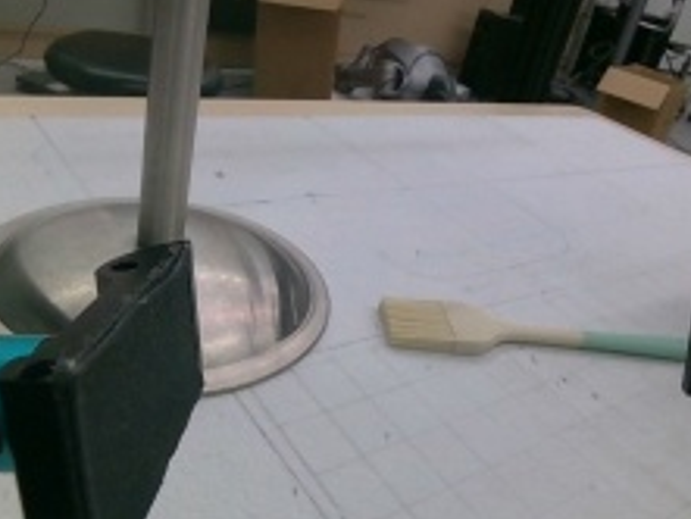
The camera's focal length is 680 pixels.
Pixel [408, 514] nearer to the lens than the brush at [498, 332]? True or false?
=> true
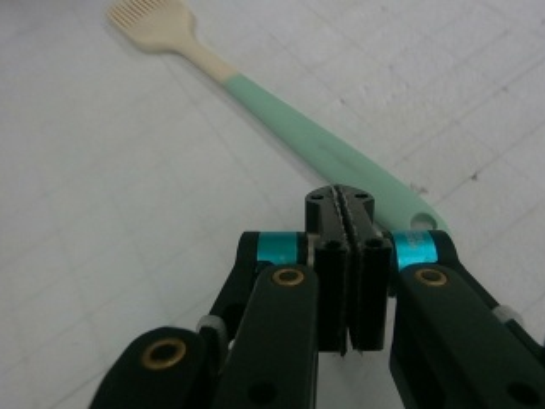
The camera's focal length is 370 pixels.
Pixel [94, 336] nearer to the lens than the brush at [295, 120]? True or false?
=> true
